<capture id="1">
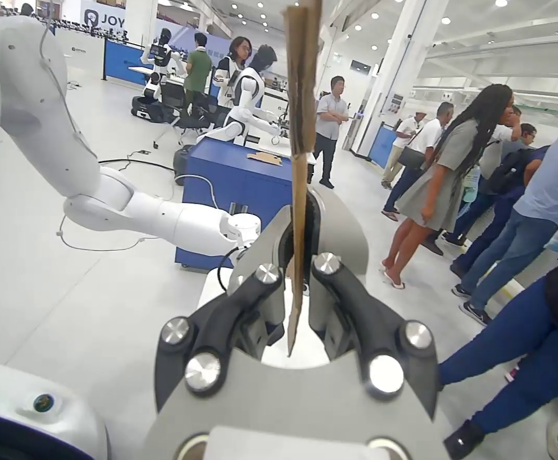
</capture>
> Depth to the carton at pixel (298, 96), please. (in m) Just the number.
0.08
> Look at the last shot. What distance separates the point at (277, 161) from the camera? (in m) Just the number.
1.71
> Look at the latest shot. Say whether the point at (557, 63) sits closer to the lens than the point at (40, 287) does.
no
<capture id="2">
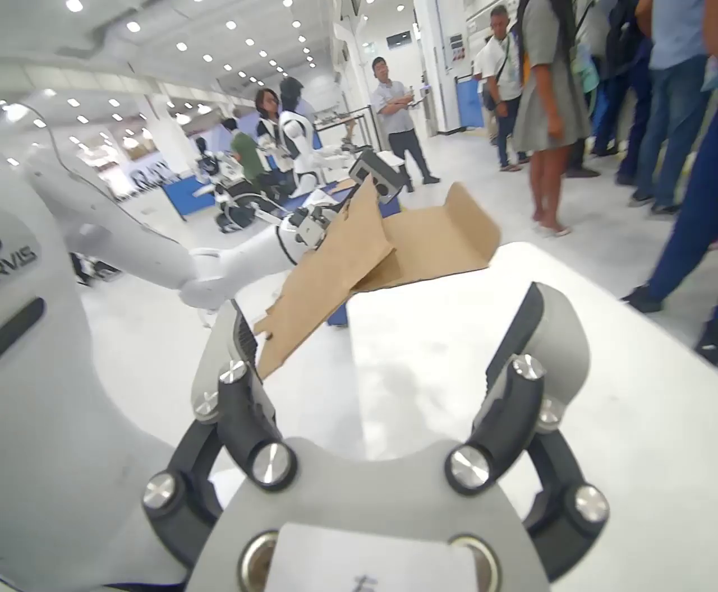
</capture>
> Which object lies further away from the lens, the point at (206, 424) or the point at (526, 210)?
point at (526, 210)
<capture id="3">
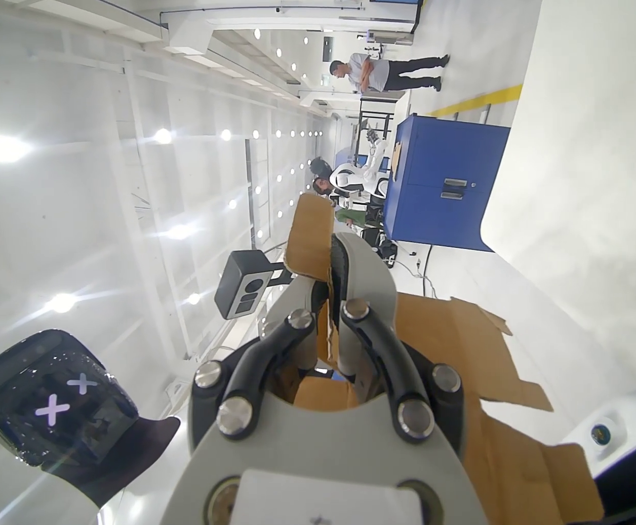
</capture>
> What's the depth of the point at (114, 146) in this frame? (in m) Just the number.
2.93
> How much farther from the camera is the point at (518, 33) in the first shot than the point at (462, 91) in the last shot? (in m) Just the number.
1.14
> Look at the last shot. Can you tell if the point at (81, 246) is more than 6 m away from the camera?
no
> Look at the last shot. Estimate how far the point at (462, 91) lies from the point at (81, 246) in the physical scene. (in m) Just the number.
4.52
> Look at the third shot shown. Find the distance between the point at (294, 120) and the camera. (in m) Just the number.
6.63
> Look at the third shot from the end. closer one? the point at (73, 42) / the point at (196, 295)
point at (196, 295)
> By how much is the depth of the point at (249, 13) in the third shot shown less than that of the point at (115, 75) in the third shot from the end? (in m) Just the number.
1.96
